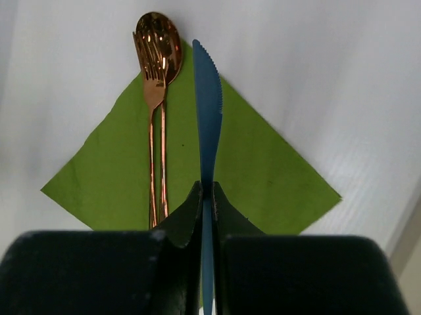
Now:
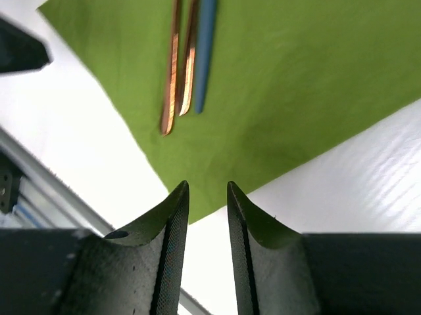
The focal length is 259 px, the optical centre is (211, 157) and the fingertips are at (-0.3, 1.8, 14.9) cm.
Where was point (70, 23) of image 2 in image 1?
[67, 193]
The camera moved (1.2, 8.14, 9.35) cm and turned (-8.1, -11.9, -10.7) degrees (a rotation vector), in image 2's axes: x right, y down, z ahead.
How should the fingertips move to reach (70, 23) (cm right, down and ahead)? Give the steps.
In image 1: (67, 193)
Lens distortion: small
Without the rotation = (67, 193) rotated by (8.1, 11.9, 10.7) degrees = (131, 135)
Parallax in y = 135 - 23 = 112 px
Pixels from centre = 135 - 157 = -22 px
Depth = (focal length * move down - pixels from centre * move ahead) / parallax = (259 * 8.14 - (-22) * 9.35) / 112 = (2108.26 - (-205.7)) / 112 = 2313.96 / 112 = 20.7 cm
Right of the camera ~ -11.4 cm
Down from the camera ~ -10.9 cm
From the fingertips = (right, down, depth) - fingertips = (-11.4, -10.9, 20.7) - (-0.3, 1.8, 14.9) = (-11.1, -12.7, 5.8) cm
Between the fingers? no
